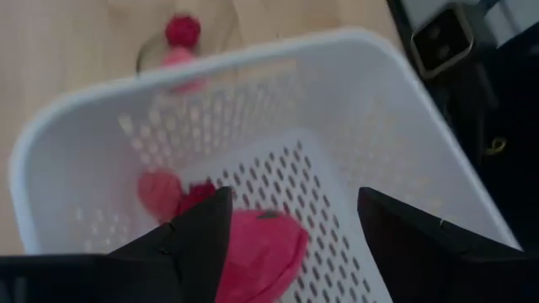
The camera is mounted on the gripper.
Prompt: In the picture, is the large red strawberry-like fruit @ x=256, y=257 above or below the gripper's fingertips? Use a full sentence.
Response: The large red strawberry-like fruit @ x=256, y=257 appears below the gripper's fingertips in the picture.

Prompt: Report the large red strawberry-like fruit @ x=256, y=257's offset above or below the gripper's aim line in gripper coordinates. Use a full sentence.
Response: The gripper's vertical error to the large red strawberry-like fruit @ x=256, y=257, expressed in its own frame, is 0.052 m down.

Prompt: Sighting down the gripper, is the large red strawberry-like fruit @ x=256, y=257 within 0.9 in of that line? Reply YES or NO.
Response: NO

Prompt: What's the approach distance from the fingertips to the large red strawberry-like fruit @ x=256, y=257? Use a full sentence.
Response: Only counting the approach direction, the large red strawberry-like fruit @ x=256, y=257 is forward of the fingertip plane by 0.027 m.

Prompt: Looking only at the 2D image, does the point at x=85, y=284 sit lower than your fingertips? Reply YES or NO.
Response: YES.

